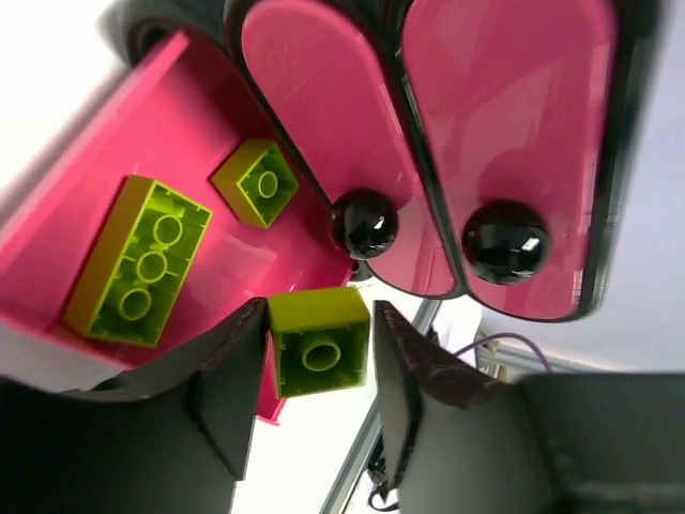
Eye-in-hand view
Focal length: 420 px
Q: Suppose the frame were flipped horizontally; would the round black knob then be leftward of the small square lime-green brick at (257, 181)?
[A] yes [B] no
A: [A] yes
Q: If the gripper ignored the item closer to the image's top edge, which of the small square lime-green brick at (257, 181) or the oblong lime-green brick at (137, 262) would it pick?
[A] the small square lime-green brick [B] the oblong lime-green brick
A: [B] the oblong lime-green brick
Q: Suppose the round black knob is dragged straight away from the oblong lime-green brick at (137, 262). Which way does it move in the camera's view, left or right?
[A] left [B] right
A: [B] right
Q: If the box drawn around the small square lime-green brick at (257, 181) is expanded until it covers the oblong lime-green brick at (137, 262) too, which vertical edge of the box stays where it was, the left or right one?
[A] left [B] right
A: [B] right
